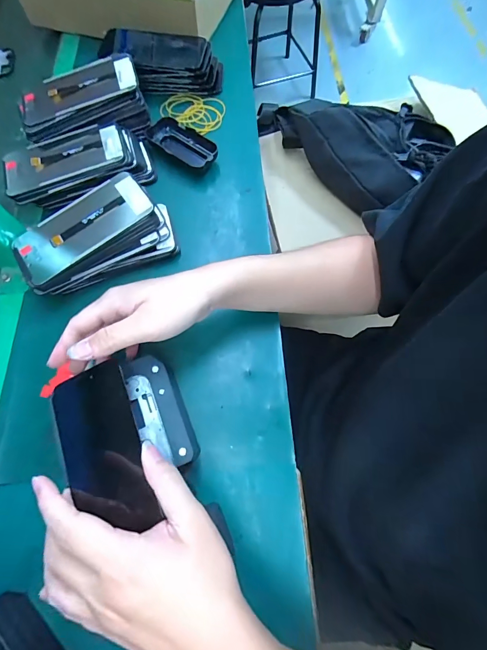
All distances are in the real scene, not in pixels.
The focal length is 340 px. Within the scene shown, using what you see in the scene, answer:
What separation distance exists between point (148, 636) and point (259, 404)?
192 millimetres

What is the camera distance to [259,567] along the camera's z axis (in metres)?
0.328

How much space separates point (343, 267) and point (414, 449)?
0.182 m

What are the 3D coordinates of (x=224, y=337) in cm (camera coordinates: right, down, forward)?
(-2.3, 1.0, 38.2)

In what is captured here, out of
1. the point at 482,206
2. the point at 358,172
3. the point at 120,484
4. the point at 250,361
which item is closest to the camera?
the point at 482,206

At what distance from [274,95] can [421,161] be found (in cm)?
143.2

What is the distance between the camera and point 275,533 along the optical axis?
33.8cm

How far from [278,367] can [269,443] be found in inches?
3.01

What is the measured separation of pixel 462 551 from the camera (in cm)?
28.0

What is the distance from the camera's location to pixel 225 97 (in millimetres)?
529

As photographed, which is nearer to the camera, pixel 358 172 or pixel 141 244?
pixel 141 244

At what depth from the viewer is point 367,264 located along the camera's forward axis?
0.377 meters

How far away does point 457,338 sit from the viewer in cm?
25.5

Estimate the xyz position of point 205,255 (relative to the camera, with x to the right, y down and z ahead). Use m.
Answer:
(-0.050, -0.092, 0.425)

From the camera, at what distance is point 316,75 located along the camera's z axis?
156.8 centimetres

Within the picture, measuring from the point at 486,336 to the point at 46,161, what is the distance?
0.503m

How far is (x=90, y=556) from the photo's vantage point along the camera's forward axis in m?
0.229

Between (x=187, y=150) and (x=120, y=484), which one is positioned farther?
(x=187, y=150)

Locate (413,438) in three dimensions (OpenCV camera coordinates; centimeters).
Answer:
(14.4, 9.3, 30.8)

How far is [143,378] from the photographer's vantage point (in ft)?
1.086

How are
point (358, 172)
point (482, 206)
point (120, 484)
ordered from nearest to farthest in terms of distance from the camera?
point (482, 206) < point (120, 484) < point (358, 172)

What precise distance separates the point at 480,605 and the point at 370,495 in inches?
4.38

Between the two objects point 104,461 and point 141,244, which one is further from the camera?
point 141,244
